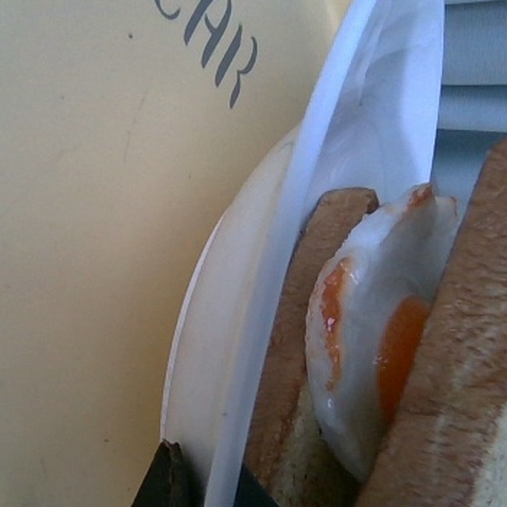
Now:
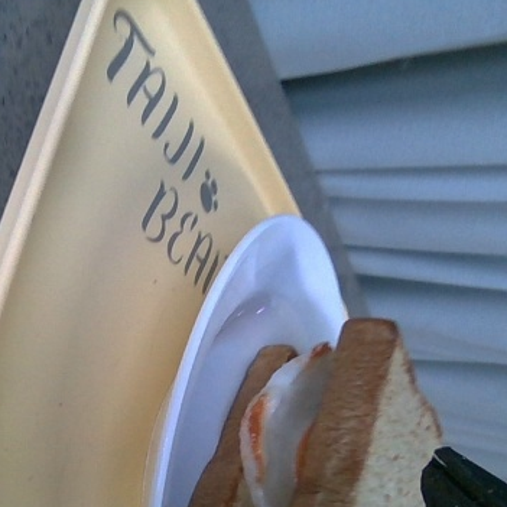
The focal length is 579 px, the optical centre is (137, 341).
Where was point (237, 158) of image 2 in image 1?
out of view
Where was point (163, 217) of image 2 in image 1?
out of view
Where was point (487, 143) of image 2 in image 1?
out of view
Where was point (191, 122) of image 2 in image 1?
out of view
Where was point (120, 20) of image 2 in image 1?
out of view
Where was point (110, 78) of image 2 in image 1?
out of view
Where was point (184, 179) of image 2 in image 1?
out of view
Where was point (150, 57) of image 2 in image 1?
out of view
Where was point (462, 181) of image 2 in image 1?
out of view
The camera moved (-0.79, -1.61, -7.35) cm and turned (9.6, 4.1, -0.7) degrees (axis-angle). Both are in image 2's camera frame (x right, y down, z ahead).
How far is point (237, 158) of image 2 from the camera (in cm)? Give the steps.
Same point in image 1: out of view, so can't triangulate
Depth ~ 25.9 cm
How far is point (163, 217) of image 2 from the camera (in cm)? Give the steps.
Same point in image 1: out of view, so can't triangulate
Depth ~ 20.8 cm
